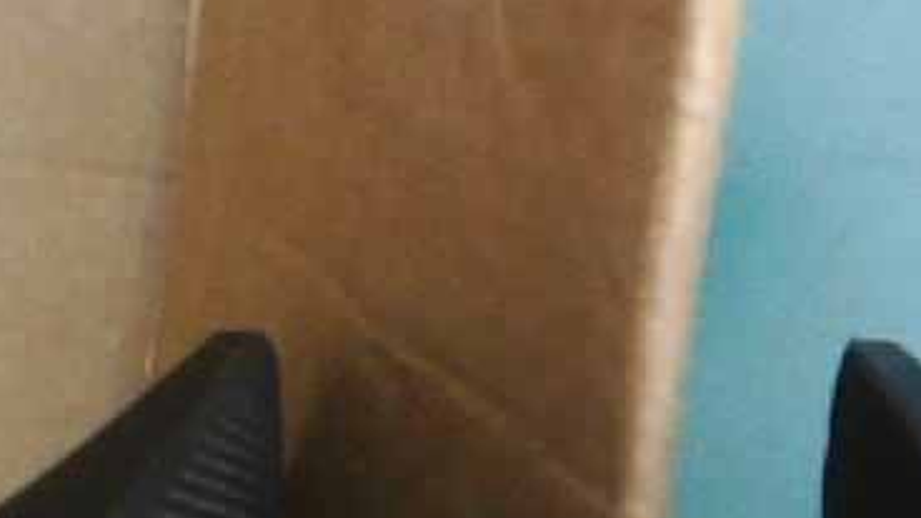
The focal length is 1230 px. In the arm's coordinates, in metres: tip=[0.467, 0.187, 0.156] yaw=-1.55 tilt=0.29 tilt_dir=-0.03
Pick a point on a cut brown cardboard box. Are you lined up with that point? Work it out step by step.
Cut brown cardboard box: at (441, 176)
Spot straight below the gripper: (556, 424)
Gap right in the image ≈ -0.010 m
Gap up in the image ≈ 0.027 m
Image right, in the arm's axes = (cos(yaw), sin(yaw)) = (cos(-1.55), sin(-1.55)) = (0.021, -1.000)
Image up, in the arm's axes = (-sin(yaw), cos(yaw)) = (1.000, 0.021)
Move = gap right · image right + gap up · image up = -0.010 · (0.021, -1.000) + 0.027 · (1.000, 0.021) = (0.027, 0.011) m
New position = tip + move = (0.467, 0.187) + (0.027, 0.011) = (0.494, 0.198) m
Distance to move = √(0.027² + 0.011²) = 0.029 m
Lined up (within 0.02 m)? 0.029 ≥ 0.02, so no
